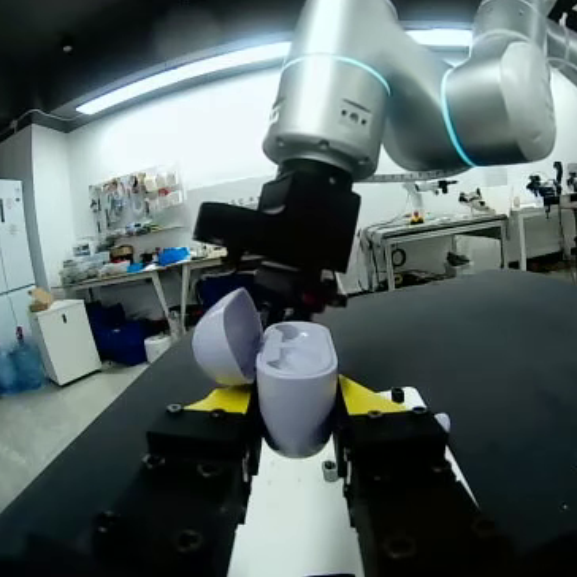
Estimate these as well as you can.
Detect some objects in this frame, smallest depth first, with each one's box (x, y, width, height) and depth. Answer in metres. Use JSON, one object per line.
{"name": "white cabinet", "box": [30, 300, 71, 85], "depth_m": 2.053}
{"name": "white workbench", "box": [368, 214, 141, 76], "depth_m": 2.230}
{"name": "white workbench", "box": [63, 257, 161, 74], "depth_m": 2.566}

